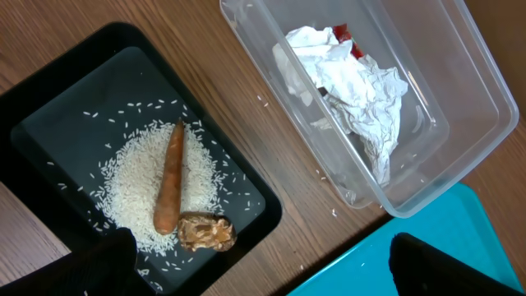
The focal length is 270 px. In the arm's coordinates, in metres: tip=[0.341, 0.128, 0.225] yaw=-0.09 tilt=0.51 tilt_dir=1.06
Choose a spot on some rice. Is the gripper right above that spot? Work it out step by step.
Rice: at (132, 171)
Where the gripper would land: (220, 178)
Gap right in the image ~ -0.097 m
Gap up in the image ~ 0.009 m
Image right, in the arm's axes = (cos(yaw), sin(yaw)) = (cos(-0.09), sin(-0.09)) = (0.996, -0.090)
Image up, in the arm's axes = (-sin(yaw), cos(yaw)) = (0.090, 0.996)
Move = gap right * image right + gap up * image up = -0.097 * (0.996, -0.090) + 0.009 * (0.090, 0.996) = (-0.096, 0.018) m
Goal = tip + move = (0.341, 0.128) + (-0.096, 0.018) = (0.245, 0.146) m
Length of the move = sqrt((-0.096)**2 + 0.018**2) = 0.098 m
Lined up (within 0.02 m)? 0.098 >= 0.02, so no
